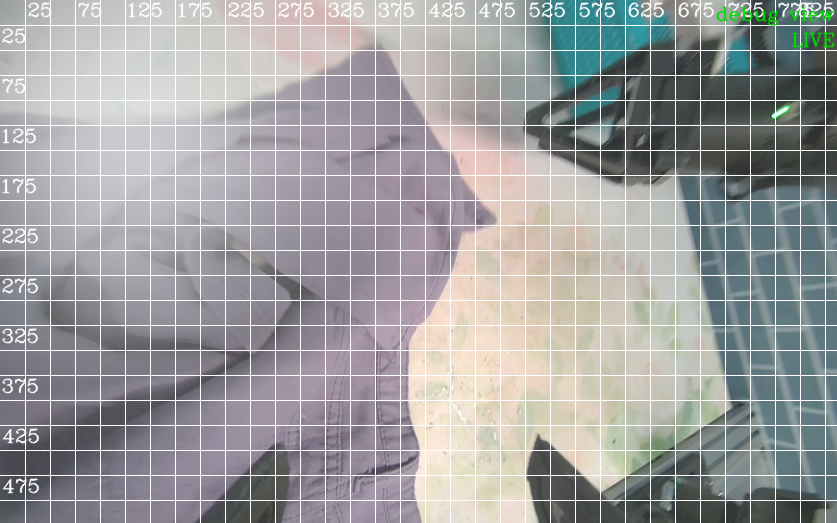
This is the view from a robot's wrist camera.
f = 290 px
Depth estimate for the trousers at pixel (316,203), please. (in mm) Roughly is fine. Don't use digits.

Two hundred forty-two millimetres

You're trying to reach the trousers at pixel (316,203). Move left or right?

Left

